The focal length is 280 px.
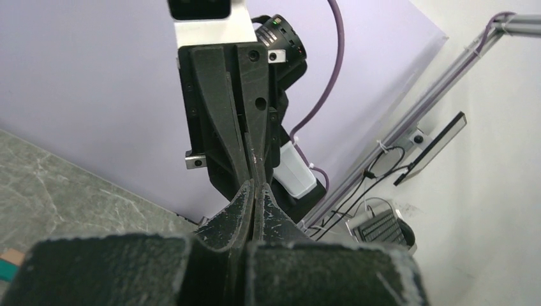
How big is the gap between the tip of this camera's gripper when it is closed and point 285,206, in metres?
0.368

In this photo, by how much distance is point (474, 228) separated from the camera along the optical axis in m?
1.129

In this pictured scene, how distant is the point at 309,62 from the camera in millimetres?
739

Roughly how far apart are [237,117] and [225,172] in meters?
0.044

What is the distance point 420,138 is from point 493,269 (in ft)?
3.240

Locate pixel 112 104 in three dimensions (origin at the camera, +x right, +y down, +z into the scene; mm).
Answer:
(-442, -142, 769)

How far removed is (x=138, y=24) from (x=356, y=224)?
756 millimetres

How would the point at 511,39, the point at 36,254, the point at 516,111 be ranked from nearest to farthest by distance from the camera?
1. the point at 36,254
2. the point at 511,39
3. the point at 516,111

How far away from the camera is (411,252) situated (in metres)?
0.915

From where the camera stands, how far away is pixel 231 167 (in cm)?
19.0

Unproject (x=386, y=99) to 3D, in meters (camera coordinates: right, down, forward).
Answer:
(0.343, -0.163, 0.803)

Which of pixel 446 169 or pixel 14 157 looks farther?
pixel 446 169

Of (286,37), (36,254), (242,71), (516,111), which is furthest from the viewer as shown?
(516,111)

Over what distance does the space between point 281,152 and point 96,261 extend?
1.181ft

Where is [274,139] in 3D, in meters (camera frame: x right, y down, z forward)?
(0.004, -0.012, 0.229)

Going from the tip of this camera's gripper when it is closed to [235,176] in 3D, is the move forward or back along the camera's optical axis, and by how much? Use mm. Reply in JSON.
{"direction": "forward", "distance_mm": 26}

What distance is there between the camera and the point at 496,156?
3.185 ft

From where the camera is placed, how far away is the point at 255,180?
16.7 centimetres

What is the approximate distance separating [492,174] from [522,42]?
1.523ft

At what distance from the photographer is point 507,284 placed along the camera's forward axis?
128.8cm

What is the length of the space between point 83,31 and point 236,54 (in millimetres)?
709

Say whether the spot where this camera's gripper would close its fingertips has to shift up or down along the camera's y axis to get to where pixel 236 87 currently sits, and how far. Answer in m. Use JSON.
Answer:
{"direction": "up", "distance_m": 0.064}

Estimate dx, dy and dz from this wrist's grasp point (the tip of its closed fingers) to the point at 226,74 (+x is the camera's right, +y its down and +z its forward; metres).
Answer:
(-0.023, -0.071, 0.036)

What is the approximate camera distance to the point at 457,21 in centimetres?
73.2

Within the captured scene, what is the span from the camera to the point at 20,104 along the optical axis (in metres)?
0.771

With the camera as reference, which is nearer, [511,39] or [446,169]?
[511,39]

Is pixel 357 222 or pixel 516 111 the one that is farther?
pixel 516 111
